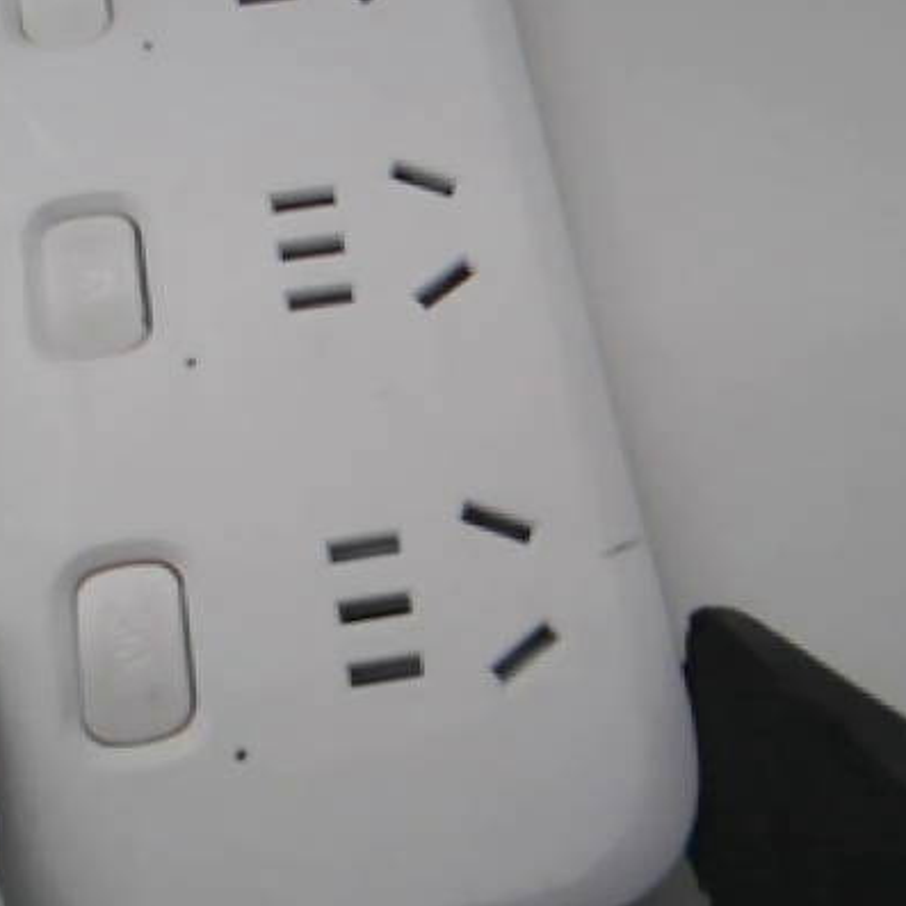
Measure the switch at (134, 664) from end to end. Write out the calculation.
Actual size ~ 1.7 cm
Edge pixels: (127, 567), (141, 742)
Size in the image = sqrt((141 - 127)**2 + (742 - 567)**2) = 176 px
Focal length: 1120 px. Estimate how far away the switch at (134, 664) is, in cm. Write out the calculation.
Depth = focal length * actual size / size in the image = 1120 * 1.7 / 176 = 10.8 cm
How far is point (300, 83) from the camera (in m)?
0.129
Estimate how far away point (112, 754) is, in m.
0.107
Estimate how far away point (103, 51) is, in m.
0.130
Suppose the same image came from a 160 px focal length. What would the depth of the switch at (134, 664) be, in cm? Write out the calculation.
Depth = focal length * actual size / size in the image = 160 * 1.7 / 176 = 1.5 cm
